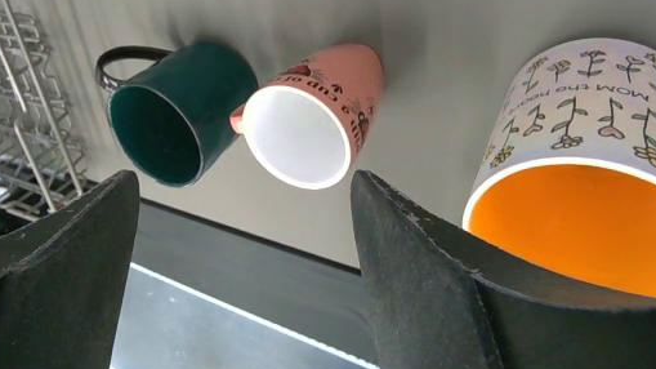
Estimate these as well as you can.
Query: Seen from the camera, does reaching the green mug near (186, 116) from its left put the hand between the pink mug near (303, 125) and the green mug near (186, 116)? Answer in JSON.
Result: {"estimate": "no"}
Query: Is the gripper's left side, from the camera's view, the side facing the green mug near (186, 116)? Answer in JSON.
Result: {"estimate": "yes"}
